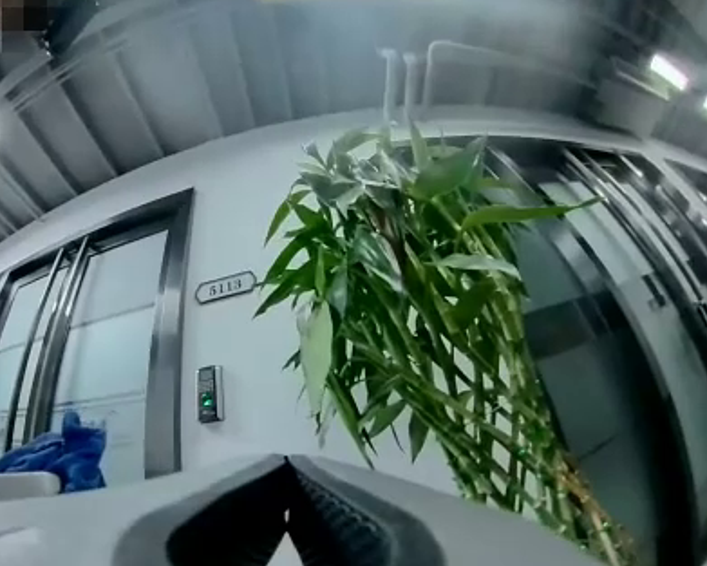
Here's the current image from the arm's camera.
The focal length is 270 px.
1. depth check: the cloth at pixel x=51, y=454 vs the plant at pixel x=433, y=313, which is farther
The plant.
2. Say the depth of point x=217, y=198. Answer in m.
1.388m.
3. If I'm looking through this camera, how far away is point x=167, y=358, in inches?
31.6in.
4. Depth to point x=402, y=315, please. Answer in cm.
47.9cm.
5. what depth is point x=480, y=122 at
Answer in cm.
200.1cm.
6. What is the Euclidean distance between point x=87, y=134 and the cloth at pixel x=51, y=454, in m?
2.509m.
